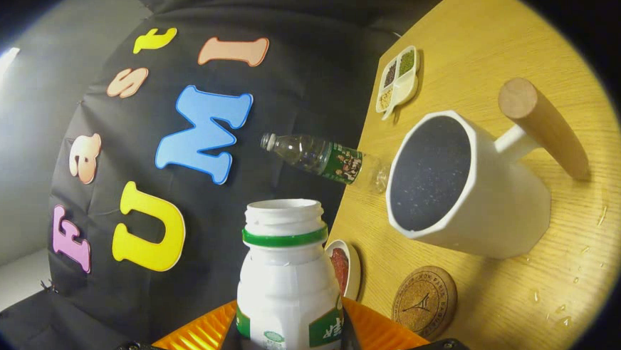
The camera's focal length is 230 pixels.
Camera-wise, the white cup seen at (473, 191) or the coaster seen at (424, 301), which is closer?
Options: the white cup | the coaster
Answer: the white cup
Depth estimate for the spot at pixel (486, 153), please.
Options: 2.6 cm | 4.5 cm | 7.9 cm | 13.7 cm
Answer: 7.9 cm
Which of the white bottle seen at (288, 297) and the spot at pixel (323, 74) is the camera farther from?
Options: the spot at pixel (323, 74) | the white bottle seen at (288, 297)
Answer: the spot at pixel (323, 74)
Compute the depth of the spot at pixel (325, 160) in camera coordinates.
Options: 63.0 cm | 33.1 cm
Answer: 33.1 cm
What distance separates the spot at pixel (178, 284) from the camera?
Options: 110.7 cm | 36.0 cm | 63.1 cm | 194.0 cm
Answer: 63.1 cm
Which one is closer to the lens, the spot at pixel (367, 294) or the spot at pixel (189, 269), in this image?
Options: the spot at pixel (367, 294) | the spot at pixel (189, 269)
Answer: the spot at pixel (367, 294)
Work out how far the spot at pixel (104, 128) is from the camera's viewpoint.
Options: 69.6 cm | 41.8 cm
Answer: 69.6 cm
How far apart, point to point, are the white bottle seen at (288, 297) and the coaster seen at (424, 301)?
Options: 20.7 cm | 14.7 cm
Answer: 14.7 cm
